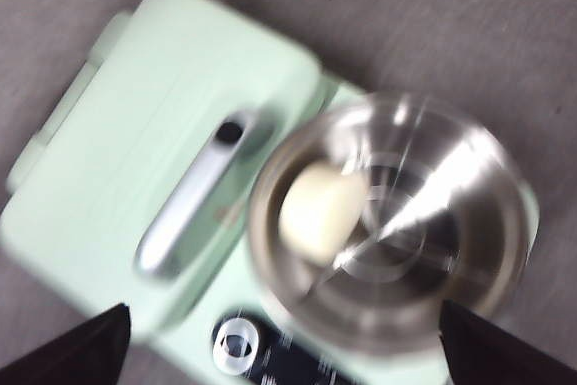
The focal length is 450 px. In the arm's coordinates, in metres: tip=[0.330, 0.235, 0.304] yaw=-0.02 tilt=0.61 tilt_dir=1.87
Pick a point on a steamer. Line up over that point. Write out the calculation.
Steamer: at (477, 271)
Going straight down, the gripper lands at: (339, 309)
Gap right in the image: about 0.079 m
Gap up in the image: about 0.023 m
Image right, in the arm's axes = (cos(yaw), sin(yaw)) = (cos(-0.02), sin(-0.02)) = (1.000, -0.020)
Image up, in the arm's axes = (-sin(yaw), cos(yaw)) = (0.020, 1.000)
Move = gap right * image right + gap up * image up = 0.079 * (1.000, -0.020) + 0.023 * (0.020, 1.000) = (0.079, 0.021) m
Target = tip + move = (0.330, 0.235) + (0.079, 0.021) = (0.409, 0.256) m
Distance to move = sqrt(0.079^2 + 0.021^2) = 0.082 m
Lined up to begin with (within 0.02 m)? 0.082 >= 0.02, so no
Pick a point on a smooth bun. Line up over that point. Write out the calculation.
Smooth bun: at (322, 211)
Going straight down, the gripper lands at: (339, 309)
Gap right in the image: about -0.007 m
Gap up in the image: about 0.055 m
Image right, in the arm's axes = (cos(yaw), sin(yaw)) = (cos(-0.02), sin(-0.02)) = (1.000, -0.020)
Image up, in the arm's axes = (-sin(yaw), cos(yaw)) = (0.020, 1.000)
Move = gap right * image right + gap up * image up = -0.007 * (1.000, -0.020) + 0.055 * (0.020, 1.000) = (-0.006, 0.055) m
Target = tip + move = (0.330, 0.235) + (-0.006, 0.055) = (0.324, 0.290) m
Distance to move = sqrt((-0.006)^2 + 0.055^2) = 0.055 m
Lined up to begin with (within 0.02 m)? 0.055 >= 0.02, so no
